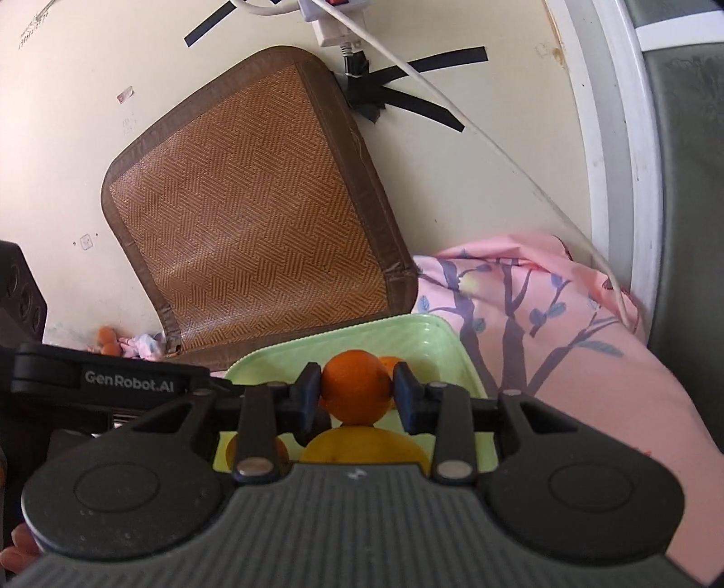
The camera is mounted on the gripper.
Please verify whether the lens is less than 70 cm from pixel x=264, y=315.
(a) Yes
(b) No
(a)
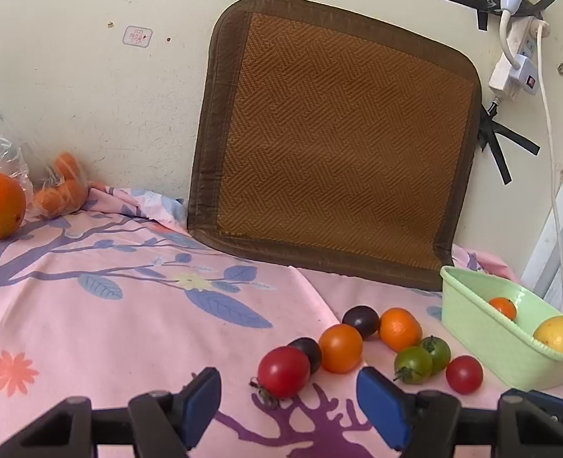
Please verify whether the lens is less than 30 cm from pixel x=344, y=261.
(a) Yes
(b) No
(b)
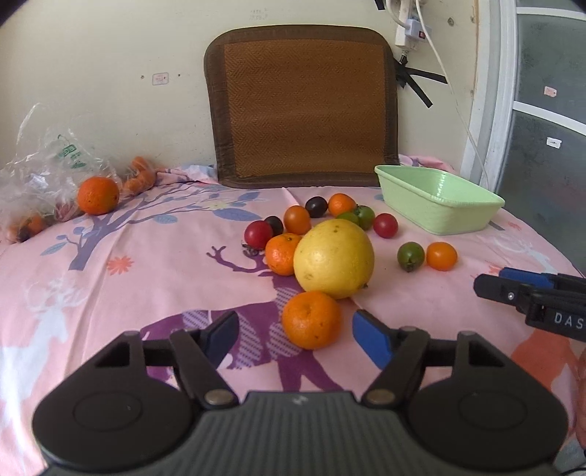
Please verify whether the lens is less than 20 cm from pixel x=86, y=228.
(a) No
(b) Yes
(a)
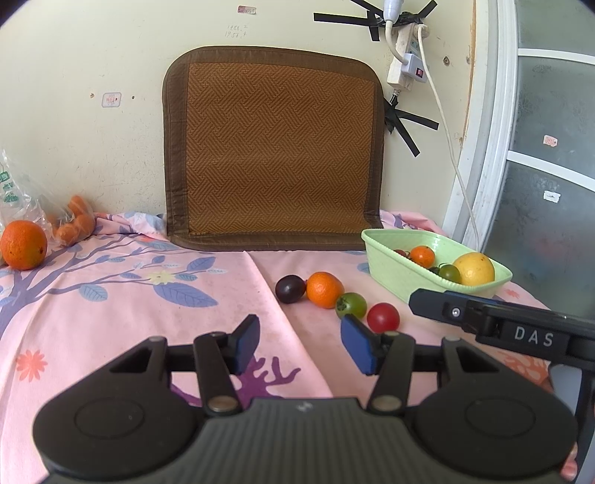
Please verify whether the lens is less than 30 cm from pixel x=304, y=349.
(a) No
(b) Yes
(b)
